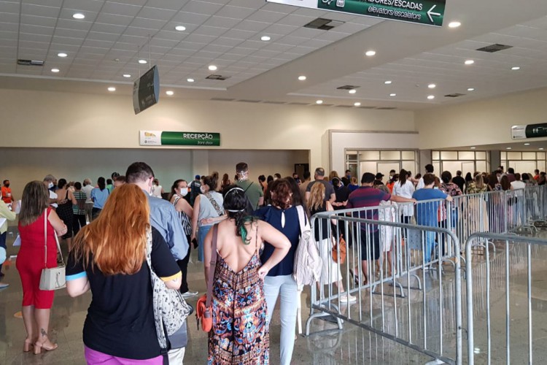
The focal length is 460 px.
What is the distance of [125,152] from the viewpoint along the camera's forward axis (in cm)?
1839

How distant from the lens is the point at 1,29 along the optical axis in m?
8.83

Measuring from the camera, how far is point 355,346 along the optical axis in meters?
4.58

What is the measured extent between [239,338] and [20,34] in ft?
28.3

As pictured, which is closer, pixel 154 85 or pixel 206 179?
pixel 206 179

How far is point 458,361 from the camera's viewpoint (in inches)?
142

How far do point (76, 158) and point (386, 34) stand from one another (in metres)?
12.8

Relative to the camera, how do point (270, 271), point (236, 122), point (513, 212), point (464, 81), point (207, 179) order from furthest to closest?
point (236, 122), point (464, 81), point (513, 212), point (207, 179), point (270, 271)

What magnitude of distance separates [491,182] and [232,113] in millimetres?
9900

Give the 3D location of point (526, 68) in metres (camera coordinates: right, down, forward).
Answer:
(7.28, -3.28, 13.30)

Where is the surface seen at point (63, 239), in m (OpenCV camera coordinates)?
(-5.31, 1.45, 11.69)

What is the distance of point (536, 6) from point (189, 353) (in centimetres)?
796

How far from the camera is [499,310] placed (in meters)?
5.54

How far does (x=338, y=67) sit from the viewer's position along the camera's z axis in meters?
12.3

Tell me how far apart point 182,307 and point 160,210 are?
60.2 inches

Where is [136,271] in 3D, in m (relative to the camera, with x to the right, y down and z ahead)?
(-0.67, 0.43, 2.25)

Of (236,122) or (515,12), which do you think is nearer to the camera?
(515,12)

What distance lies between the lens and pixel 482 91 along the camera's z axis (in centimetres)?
1717

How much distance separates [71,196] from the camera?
9875mm

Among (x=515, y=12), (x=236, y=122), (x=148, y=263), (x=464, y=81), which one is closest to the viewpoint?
(x=148, y=263)

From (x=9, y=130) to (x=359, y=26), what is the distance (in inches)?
450

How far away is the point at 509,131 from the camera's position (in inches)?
717

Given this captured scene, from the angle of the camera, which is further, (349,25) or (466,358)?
(349,25)
